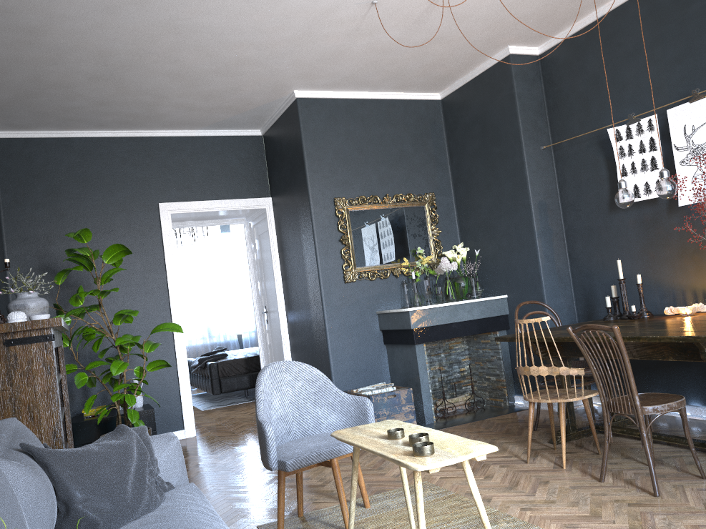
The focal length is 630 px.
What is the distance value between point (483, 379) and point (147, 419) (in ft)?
9.88

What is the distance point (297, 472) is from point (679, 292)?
2.93 meters

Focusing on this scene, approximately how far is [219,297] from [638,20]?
7.99 m

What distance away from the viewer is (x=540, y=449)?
3998 mm

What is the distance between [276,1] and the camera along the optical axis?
13.1ft

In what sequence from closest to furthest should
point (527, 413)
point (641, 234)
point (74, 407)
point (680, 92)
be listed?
point (680, 92), point (641, 234), point (527, 413), point (74, 407)

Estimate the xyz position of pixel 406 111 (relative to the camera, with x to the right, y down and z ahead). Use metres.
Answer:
(0.51, -1.47, 6.10)

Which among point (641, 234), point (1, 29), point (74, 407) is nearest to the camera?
point (1, 29)

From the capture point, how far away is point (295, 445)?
3089 millimetres

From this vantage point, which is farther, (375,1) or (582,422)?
(582,422)

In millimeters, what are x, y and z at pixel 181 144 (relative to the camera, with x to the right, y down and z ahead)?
(-1713, -1195, 6349)

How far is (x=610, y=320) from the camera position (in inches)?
172

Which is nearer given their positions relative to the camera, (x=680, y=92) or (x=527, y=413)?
(x=680, y=92)

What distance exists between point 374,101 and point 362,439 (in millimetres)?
4201

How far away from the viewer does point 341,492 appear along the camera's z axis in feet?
9.77

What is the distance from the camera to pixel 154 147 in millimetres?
6245

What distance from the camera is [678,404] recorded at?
303 centimetres

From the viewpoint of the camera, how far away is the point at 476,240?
594cm

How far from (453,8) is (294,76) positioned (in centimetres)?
149

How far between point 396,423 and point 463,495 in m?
0.95

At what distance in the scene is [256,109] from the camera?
601 cm

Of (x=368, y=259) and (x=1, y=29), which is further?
(x=368, y=259)

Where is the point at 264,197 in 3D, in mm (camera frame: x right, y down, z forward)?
(-926, -697, 6629)
